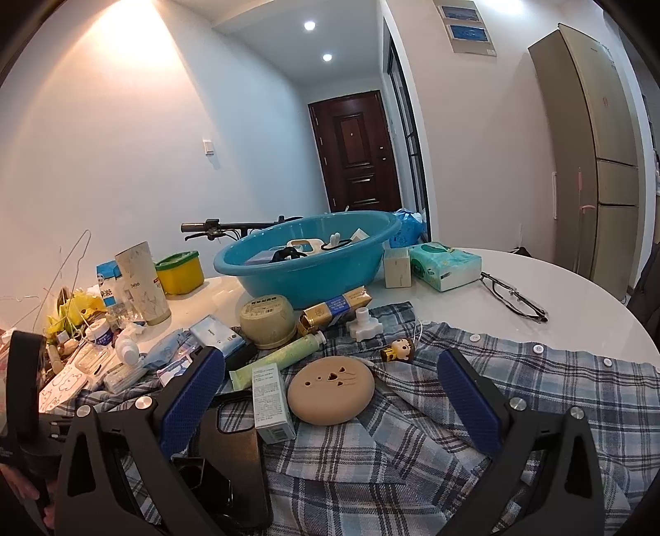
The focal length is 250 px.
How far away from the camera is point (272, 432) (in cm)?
17.3

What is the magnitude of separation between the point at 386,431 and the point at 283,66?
354.7 centimetres

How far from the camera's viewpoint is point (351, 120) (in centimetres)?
353.4

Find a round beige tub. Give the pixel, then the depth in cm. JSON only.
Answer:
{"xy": [268, 318], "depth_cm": 29.3}

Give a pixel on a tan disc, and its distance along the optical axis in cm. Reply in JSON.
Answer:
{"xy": [331, 389], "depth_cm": 21.2}

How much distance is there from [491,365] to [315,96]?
4418 mm

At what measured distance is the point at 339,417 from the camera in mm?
185

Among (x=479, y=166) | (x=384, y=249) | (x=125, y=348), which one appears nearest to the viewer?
(x=125, y=348)

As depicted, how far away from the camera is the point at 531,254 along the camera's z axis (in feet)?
4.499

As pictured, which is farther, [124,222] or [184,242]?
[184,242]

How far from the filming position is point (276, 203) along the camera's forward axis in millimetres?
2192

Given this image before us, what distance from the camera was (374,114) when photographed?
3.413 meters

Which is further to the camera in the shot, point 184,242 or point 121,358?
point 184,242

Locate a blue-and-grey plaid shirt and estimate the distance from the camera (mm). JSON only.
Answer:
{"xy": [420, 411], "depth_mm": 179}

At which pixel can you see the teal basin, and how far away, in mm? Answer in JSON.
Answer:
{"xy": [304, 267], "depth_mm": 309}

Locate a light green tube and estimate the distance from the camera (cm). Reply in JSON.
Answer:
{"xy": [279, 356], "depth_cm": 26.7}

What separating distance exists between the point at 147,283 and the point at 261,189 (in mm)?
1678

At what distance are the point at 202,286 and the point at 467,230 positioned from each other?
59.08 inches

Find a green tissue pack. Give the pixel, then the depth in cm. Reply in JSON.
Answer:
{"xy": [446, 264], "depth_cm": 34.9}

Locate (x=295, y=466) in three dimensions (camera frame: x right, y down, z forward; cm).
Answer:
(-2.5, 14.7, 15.3)

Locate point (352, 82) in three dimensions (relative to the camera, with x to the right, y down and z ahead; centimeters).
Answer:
(38.3, -309.9, 320.3)

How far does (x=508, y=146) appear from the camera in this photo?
44.60 inches

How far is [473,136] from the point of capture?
46.25 inches
